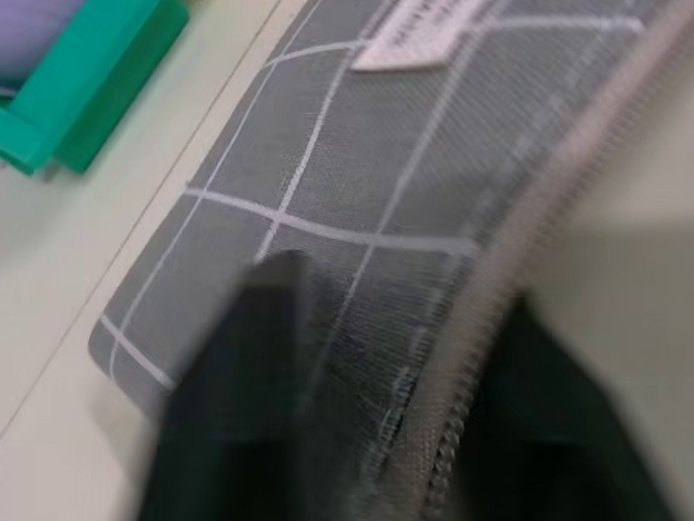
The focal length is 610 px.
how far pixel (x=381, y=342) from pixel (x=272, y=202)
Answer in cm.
~5.0 cm.
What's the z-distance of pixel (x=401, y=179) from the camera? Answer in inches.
~3.9 in.
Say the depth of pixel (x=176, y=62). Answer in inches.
~11.2 in.
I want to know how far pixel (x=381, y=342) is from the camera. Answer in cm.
~8.5 cm.
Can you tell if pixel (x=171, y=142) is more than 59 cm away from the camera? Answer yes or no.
No.
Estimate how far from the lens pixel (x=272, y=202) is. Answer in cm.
~12.5 cm.
